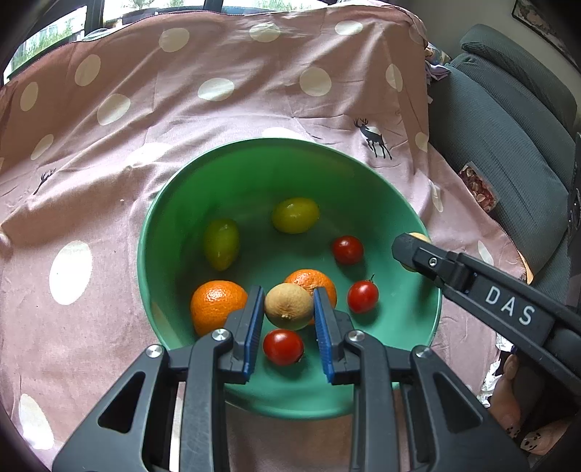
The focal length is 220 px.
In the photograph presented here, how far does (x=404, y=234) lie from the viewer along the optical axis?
0.13 m

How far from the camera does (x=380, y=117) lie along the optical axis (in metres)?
0.40

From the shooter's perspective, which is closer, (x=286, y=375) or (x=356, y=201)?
(x=286, y=375)

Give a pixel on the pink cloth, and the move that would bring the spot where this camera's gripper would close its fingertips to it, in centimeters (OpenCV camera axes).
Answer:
(182, 108), offset (-18.6, -25.5, 17.0)

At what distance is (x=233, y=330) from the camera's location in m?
0.08

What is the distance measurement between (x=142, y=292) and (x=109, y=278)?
10.8 centimetres

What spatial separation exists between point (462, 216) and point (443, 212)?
90 millimetres

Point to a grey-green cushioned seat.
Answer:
(508, 119)

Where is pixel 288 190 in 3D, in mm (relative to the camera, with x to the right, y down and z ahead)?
(-3, -47, 217)

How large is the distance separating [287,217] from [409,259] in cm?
11.6

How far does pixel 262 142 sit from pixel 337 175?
77 millimetres

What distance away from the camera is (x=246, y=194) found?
0.21 metres

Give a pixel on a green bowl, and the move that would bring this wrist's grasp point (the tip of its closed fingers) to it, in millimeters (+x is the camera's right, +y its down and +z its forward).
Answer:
(174, 224), offset (-83, -44, 13)

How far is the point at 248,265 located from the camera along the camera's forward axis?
19.3cm

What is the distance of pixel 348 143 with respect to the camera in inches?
14.67

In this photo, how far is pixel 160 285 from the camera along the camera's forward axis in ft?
0.36

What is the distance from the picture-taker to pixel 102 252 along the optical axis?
15.8 centimetres

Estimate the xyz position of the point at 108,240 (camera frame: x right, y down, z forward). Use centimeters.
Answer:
(-18.0, 0.3, 16.5)

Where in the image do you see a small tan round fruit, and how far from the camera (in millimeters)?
[288,306], 107 millimeters

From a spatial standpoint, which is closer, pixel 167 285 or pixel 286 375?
pixel 167 285

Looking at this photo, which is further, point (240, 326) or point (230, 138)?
point (230, 138)
